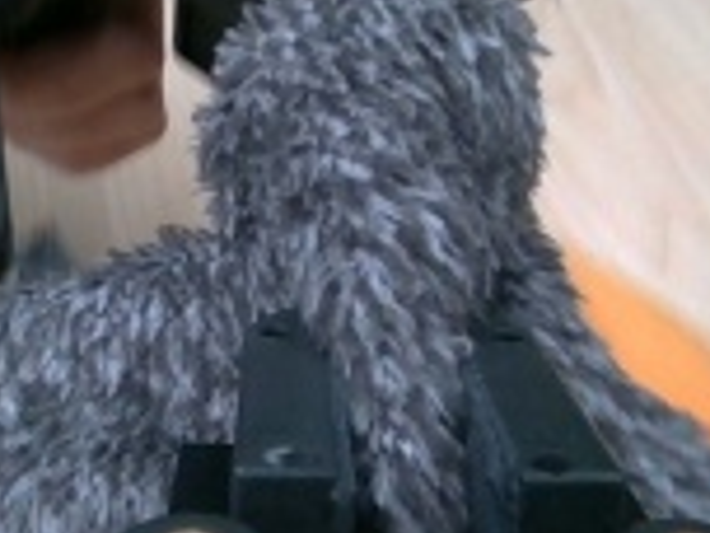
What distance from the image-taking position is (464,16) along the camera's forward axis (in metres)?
0.118

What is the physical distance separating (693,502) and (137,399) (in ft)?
0.165

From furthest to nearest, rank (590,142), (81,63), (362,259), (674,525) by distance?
(590,142), (81,63), (362,259), (674,525)

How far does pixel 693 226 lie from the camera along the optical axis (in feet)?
1.055

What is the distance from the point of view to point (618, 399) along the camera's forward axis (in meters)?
0.097

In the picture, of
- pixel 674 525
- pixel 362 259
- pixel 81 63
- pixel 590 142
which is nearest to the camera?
pixel 674 525

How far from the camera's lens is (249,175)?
0.106 meters

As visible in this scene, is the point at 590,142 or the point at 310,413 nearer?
the point at 310,413

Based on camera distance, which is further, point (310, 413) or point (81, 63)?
point (81, 63)

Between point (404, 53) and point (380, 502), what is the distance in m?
0.050

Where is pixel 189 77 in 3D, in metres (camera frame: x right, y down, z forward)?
(-0.061, -0.069, 0.372)

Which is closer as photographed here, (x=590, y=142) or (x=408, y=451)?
(x=408, y=451)

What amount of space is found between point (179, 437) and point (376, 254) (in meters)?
0.024

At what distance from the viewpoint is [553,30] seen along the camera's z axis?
1.293 ft

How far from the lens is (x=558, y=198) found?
329 millimetres

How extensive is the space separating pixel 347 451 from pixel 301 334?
1.6 cm

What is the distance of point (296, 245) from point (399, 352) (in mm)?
15

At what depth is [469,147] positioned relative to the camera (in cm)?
10.6

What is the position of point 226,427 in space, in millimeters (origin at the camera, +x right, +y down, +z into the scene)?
(-12, 15, 91)

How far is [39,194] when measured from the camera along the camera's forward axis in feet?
1.066

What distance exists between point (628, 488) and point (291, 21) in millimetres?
68

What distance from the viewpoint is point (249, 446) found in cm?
7.4

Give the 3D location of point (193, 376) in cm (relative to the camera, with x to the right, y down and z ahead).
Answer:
(-1.5, 1.0, 9.5)
